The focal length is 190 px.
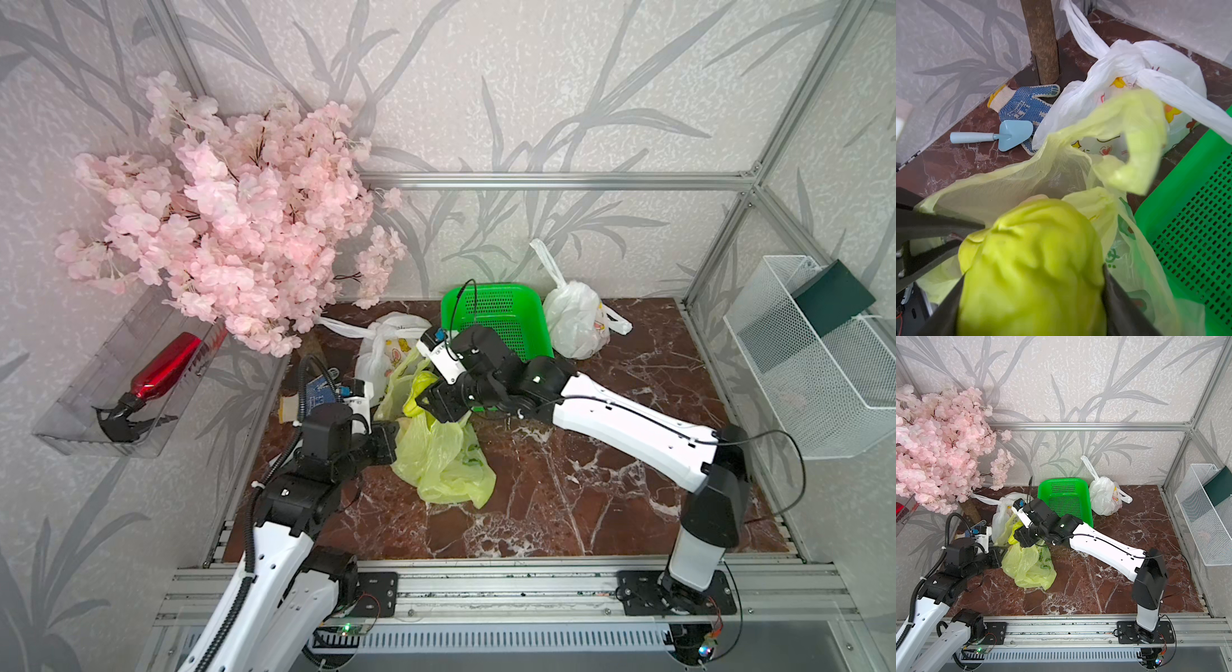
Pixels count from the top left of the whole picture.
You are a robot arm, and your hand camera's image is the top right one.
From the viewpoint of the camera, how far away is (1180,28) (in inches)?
19.00

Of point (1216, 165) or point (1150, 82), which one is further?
point (1216, 165)

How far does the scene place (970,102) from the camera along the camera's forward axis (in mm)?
520

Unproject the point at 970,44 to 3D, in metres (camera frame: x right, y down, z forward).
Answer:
(-0.228, -0.282, 0.433)

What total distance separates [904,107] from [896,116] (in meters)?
0.012

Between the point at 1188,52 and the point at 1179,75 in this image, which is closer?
the point at 1179,75

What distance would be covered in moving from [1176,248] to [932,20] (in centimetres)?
59.3

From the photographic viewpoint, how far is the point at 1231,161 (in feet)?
1.182

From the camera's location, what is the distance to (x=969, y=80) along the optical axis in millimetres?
483

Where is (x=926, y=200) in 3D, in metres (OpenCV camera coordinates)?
(-0.108, 0.024, 0.133)

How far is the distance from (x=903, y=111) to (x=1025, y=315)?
0.357ft

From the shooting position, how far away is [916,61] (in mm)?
372

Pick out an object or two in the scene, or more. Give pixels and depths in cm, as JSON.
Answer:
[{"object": "blue-dotted glove", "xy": [1023, 102], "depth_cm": 44.9}, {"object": "blue trowel", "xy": [999, 135], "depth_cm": 41.4}, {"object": "knot", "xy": [1130, 66], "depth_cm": 26.6}, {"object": "green pear", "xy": [1032, 267], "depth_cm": 7.3}]

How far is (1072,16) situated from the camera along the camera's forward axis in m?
0.326

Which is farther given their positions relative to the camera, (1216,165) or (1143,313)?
(1216,165)

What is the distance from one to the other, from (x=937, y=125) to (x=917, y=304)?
40.7 cm

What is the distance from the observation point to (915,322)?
0.055 meters

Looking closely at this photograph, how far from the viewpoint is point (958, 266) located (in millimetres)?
161
